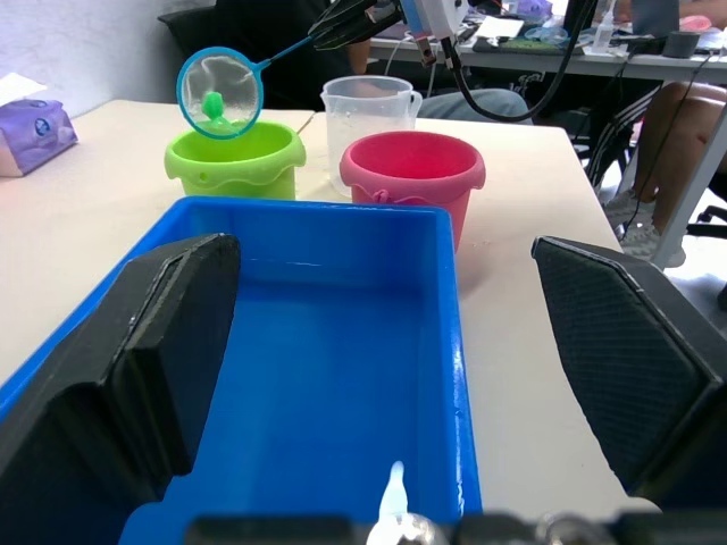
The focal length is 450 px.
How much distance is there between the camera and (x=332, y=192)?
46.2 centimetres

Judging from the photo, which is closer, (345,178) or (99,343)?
(99,343)

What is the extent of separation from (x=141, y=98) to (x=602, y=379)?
0.966 m

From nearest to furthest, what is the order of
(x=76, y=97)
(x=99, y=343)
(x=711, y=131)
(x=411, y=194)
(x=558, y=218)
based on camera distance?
(x=99, y=343), (x=411, y=194), (x=558, y=218), (x=76, y=97), (x=711, y=131)

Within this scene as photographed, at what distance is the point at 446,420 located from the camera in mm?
167

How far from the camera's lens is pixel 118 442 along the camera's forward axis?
0.193ft

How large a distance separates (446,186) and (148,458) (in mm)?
282

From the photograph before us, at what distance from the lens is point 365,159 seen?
14.85 inches

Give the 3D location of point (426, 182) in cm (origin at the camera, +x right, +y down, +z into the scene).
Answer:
(4.5, -6.5, 31.5)

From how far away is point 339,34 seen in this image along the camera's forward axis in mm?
390

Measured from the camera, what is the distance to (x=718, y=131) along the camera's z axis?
39.87 inches

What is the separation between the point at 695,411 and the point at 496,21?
1470 millimetres

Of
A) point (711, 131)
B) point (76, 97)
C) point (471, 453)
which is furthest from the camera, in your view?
point (711, 131)

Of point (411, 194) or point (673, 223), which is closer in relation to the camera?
point (411, 194)

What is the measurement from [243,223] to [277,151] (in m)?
0.091

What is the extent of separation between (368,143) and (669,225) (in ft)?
3.847

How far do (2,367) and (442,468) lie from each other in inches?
11.16

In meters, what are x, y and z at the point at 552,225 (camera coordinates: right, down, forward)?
(0.180, -0.046, 0.421)

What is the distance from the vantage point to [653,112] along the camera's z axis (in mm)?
1271

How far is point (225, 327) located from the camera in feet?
0.290

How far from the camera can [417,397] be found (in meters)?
0.245

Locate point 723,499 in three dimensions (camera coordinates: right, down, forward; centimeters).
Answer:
(4.6, 2.9, 5.6)

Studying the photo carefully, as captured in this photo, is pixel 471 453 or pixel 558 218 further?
pixel 558 218
